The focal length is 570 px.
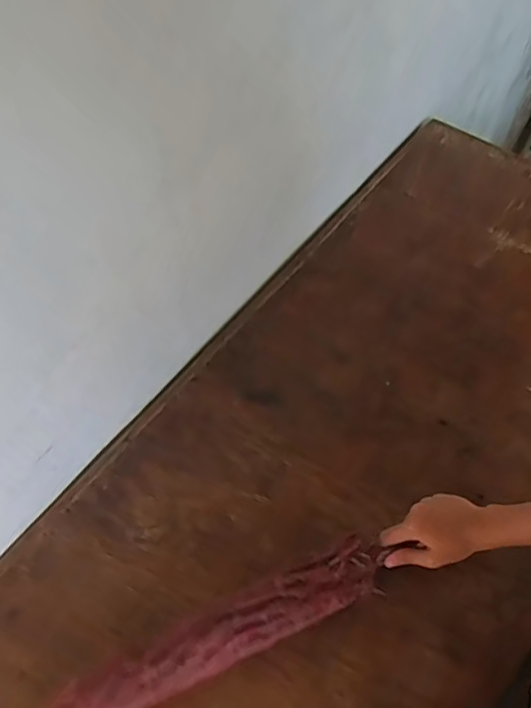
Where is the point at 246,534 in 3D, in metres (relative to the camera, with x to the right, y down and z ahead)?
(-0.023, 0.215, 0.659)

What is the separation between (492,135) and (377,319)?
3.590 ft

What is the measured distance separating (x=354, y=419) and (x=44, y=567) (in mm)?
409

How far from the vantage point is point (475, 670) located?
53.3 cm

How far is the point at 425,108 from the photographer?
5.053ft

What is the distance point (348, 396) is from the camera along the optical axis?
2.479 feet

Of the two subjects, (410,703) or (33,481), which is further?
(33,481)

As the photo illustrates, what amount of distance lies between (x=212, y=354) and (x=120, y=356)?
0.476ft

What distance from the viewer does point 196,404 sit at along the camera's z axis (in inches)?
30.65

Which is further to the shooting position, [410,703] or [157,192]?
[157,192]

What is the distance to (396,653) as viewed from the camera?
0.56m

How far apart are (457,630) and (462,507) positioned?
0.463 ft

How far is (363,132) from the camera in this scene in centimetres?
157.0

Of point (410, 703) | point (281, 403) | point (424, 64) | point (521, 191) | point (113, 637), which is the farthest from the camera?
point (424, 64)

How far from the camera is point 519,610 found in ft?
1.84

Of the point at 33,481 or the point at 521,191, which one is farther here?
the point at 521,191

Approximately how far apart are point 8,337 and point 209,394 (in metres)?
0.27

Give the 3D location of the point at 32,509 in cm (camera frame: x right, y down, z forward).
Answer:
(-26.7, 18.6, 68.8)

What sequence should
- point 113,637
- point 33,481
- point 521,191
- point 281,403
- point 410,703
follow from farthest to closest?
point 521,191 → point 281,403 → point 33,481 → point 113,637 → point 410,703

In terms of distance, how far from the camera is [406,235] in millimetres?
927

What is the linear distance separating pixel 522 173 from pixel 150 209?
0.66m

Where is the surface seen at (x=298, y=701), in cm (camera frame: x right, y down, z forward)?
(3.2, 36.4, 54.2)

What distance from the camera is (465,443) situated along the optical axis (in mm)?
699
